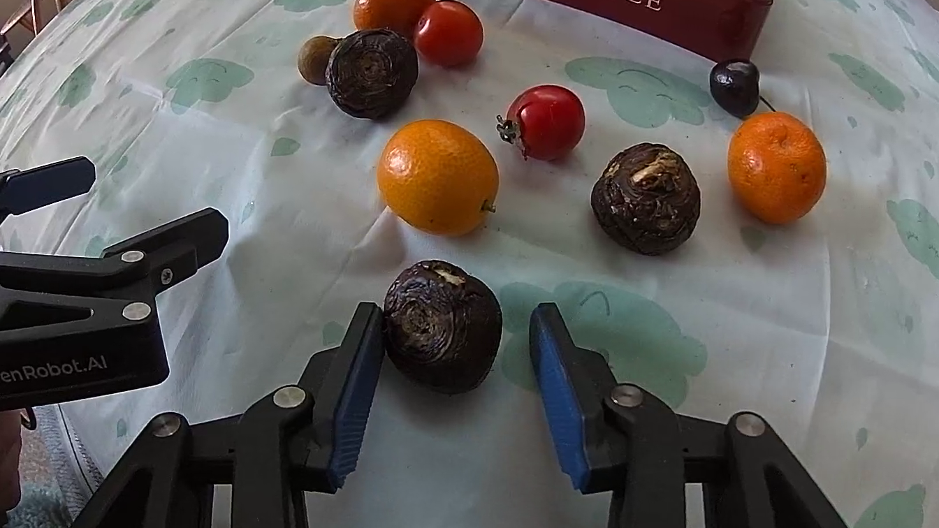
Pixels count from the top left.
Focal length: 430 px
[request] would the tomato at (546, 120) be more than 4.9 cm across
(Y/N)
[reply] N
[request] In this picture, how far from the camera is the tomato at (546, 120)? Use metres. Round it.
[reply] approx. 0.14 m
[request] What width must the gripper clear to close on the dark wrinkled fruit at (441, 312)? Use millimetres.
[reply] approx. 34 mm
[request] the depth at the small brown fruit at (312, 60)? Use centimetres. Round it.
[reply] approx. 18 cm
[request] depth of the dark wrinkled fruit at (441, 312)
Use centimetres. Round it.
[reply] approx. 11 cm
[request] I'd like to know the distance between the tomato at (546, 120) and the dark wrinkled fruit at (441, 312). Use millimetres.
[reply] approx. 75 mm
